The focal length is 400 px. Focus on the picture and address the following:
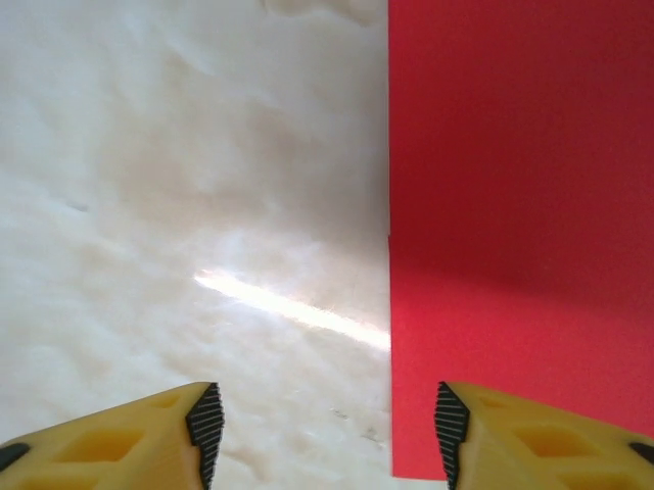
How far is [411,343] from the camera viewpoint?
14.8 cm

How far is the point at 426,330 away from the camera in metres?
0.14

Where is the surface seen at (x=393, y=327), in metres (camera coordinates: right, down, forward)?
(0.024, 0.029, 0.148)

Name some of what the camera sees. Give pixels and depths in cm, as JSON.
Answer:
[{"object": "paper", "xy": [521, 204], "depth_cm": 12.8}]

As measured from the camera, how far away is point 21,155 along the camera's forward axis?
166 mm

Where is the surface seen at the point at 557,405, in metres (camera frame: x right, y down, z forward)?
(0.082, 0.056, 0.141)

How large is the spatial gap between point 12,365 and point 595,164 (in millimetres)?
263

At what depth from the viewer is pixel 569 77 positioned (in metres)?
0.12

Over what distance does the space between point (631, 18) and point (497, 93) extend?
0.04 metres

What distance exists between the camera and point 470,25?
0.12 metres

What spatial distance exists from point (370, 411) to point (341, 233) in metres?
0.07

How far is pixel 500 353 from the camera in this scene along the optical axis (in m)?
0.14

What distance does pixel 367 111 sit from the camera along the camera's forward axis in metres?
0.13

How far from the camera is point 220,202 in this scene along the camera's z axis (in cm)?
15.1

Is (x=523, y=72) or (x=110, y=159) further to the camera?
(x=110, y=159)

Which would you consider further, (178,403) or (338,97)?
(338,97)

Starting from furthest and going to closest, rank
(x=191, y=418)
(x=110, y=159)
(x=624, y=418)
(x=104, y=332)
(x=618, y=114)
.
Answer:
1. (x=104, y=332)
2. (x=110, y=159)
3. (x=624, y=418)
4. (x=618, y=114)
5. (x=191, y=418)
